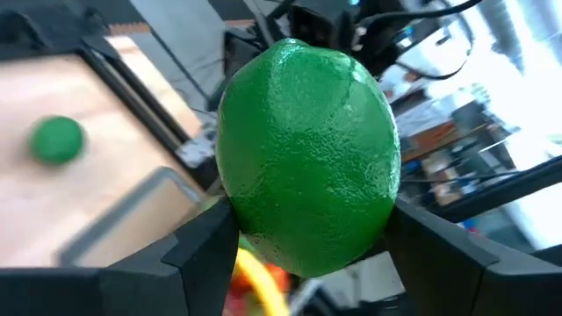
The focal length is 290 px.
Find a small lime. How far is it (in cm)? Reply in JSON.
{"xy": [57, 136], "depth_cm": 40.8}
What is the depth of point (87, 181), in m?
0.47
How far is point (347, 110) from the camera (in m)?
0.08
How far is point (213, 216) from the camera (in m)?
0.09
